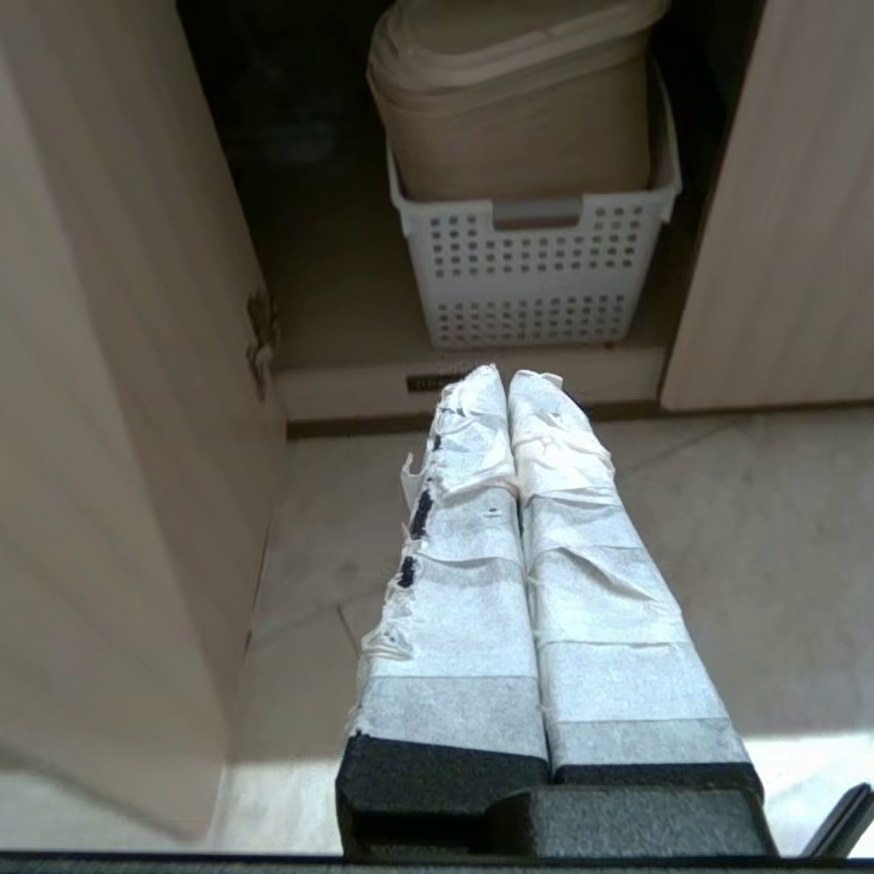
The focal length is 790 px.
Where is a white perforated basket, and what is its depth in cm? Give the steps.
Location: (535, 261)
Opposite edges: (414, 274), (674, 202)
Span in the image = √((674 - 414)² + (274 - 202)²) = 270 px
Physical span ≈ 24.5 cm
Distance = focal length · physical span / span in the image = 790 · 24.5 / 270 = 71.7 cm
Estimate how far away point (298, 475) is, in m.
0.865
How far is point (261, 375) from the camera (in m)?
0.740
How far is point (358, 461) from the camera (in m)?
0.871
